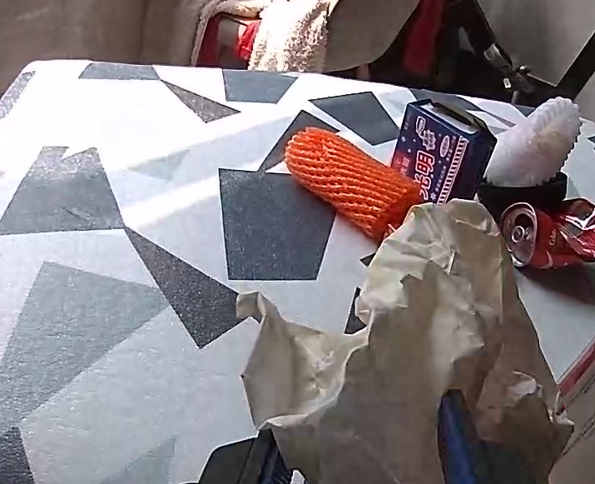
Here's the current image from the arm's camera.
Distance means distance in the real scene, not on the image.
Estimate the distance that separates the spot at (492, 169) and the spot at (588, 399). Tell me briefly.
Best guess: 28.3 cm.
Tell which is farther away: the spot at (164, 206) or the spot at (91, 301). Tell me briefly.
The spot at (164, 206) lies farther out.
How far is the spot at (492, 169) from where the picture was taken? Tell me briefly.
The camera is 44.4 cm from the spot at (492, 169).
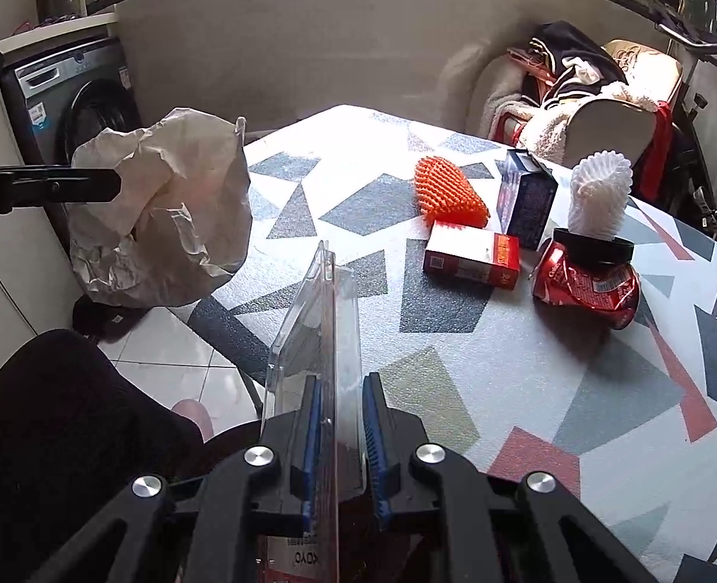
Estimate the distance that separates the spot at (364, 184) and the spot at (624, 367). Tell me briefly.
Best guess: 37.1 cm.
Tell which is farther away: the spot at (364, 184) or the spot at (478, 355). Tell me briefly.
The spot at (364, 184) lies farther out.
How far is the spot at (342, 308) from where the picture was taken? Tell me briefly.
The camera is 14.2 cm from the spot at (342, 308).
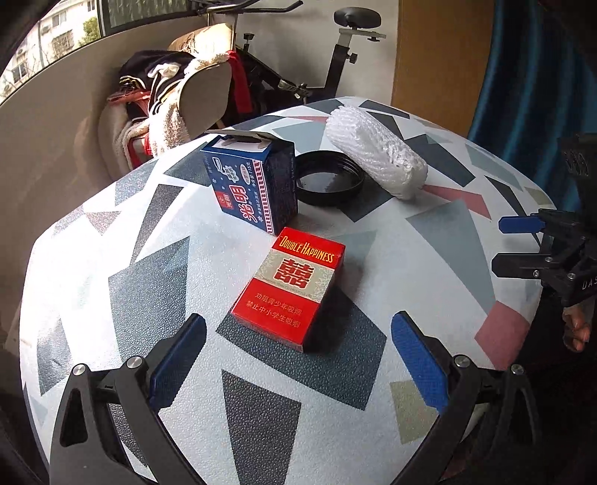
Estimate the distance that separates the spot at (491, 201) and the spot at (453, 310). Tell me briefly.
Best guess: 21.1 cm.
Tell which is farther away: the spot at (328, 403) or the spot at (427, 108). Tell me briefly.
The spot at (427, 108) lies farther out.
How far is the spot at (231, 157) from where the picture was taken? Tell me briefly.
The camera is 17.5 cm from the spot at (231, 157).
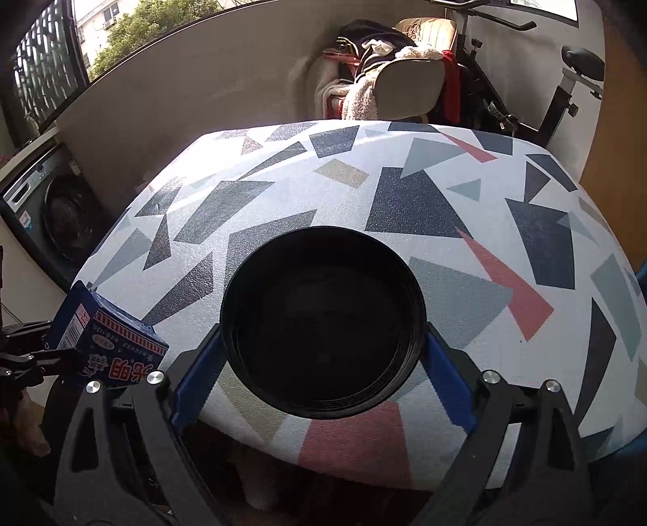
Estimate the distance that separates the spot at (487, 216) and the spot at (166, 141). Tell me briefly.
Best guess: 136.1 cm.
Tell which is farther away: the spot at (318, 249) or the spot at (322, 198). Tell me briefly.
The spot at (322, 198) lies farther out.
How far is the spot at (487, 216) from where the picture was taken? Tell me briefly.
The camera is 24.7 cm from the spot at (487, 216).
